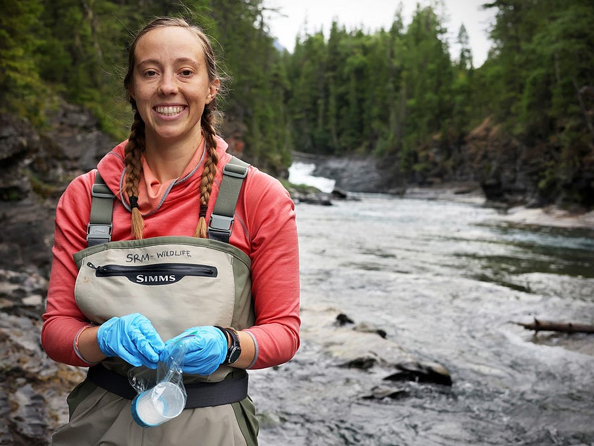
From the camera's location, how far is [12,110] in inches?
425

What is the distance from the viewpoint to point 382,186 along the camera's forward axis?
223 feet

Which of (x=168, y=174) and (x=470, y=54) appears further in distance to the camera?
(x=470, y=54)

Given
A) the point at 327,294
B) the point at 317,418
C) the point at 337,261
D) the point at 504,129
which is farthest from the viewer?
the point at 504,129

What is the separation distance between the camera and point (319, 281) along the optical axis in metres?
11.8

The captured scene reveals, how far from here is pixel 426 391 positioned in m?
5.78

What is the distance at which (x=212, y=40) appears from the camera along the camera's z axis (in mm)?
2162

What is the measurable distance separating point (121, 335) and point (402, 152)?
68005 mm

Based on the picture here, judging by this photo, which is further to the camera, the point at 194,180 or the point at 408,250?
the point at 408,250

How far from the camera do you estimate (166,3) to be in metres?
29.0

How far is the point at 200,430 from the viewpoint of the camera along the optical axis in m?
1.57

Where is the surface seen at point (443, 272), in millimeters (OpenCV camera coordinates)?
(3603, 1214, 13157)

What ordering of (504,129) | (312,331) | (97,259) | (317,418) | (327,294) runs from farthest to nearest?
(504,129)
(327,294)
(312,331)
(317,418)
(97,259)

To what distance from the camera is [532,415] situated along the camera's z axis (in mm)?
5310

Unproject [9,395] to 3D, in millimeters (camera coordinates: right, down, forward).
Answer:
(-2224, 1332, 4150)

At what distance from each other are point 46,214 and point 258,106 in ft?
132

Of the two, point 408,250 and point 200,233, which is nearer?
point 200,233

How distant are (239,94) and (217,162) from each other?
149 ft

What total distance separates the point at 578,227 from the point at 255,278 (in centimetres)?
2692

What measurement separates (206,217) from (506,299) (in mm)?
9708

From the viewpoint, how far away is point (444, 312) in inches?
366

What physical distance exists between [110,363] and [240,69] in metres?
45.8

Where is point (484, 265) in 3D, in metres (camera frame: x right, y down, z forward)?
(5.09, 1.16, 14.51)
